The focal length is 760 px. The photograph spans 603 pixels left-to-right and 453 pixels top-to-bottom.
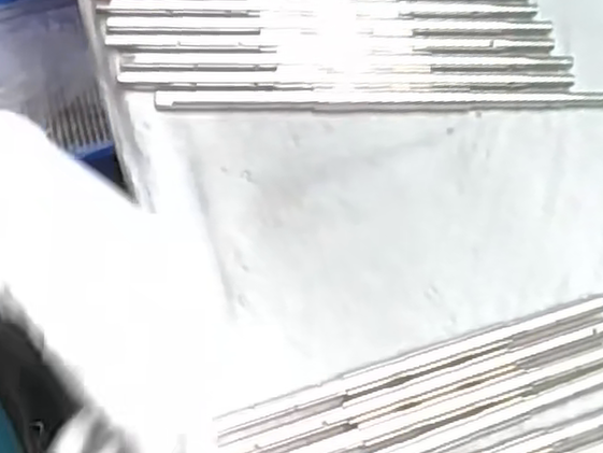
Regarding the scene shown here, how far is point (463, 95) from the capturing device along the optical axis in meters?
0.365

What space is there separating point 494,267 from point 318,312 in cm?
8.1

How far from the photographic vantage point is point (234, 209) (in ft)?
1.111

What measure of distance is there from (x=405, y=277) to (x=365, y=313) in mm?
24

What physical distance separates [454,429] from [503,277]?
0.236ft

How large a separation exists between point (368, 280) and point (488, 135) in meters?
0.092

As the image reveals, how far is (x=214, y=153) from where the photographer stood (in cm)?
34.7

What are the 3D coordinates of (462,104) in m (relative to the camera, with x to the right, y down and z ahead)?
(0.076, -0.057, 0.365)

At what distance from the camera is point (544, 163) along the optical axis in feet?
1.182

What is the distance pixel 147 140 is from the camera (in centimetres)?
34.8

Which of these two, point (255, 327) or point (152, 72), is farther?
point (152, 72)

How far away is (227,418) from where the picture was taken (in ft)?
0.992

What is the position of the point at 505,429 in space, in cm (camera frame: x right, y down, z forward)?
(8.2, 8.2, 31.0)

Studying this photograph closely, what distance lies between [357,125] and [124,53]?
0.381 ft

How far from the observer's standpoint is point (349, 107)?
0.361 metres

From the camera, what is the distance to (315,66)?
363 millimetres

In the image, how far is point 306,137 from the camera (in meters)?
0.355

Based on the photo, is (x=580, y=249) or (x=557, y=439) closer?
(x=557, y=439)

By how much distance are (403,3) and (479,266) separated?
5.33 inches

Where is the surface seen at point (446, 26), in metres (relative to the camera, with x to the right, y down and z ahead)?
(0.071, -0.097, 0.376)
